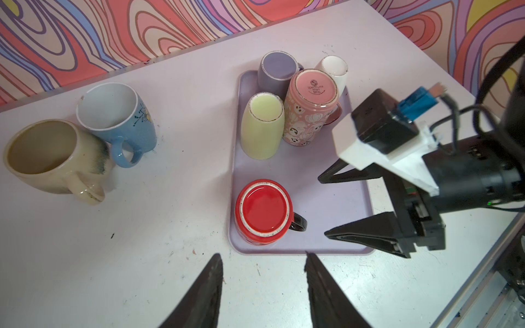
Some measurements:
Prompt: In the approach direction, what's the distance between the fingertips and the flat lavender plastic tray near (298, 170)? Report lengths in cm. No need to be exact.
Response: 26 centimetres

Prompt: Give the depth of the pink patterned inverted mug near (309, 111) relative to the camera. Report lengths in cm. No need to be exact.
Response: 30 centimetres

Prompt: If the end effector wanted to touch the pale green inverted mug near (262, 128), how should it shift along each of its own axes? Report lengths in cm. No need to be exact.
Response: right by 0 centimetres, up by 0 centimetres, forward by 22 centimetres

Prompt: What left-right shift would put the TCP in line with the pink patterned inverted mug near (309, 111)? Report lengths in cm. No need to be exact.
Response: right by 8 centimetres

Prompt: What side-to-side motion aligns the claw with the flat lavender plastic tray? Report lengths in cm. No need to be exact.
Response: right by 7 centimetres

